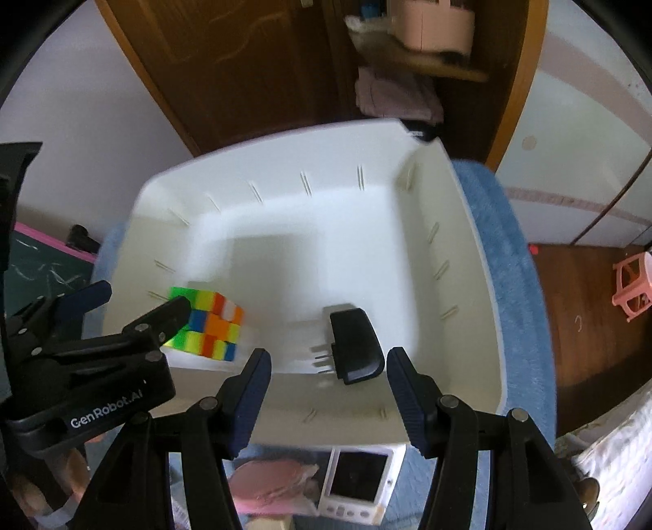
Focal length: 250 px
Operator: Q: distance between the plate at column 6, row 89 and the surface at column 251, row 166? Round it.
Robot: Not found.
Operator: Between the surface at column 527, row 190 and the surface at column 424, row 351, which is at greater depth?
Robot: The surface at column 527, row 190.
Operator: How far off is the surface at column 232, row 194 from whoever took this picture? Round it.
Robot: 26 centimetres.
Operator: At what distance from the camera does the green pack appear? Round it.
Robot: Not in view.
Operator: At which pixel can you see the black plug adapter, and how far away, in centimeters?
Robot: column 355, row 345, 18 centimetres
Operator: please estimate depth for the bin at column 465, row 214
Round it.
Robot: 15 centimetres.
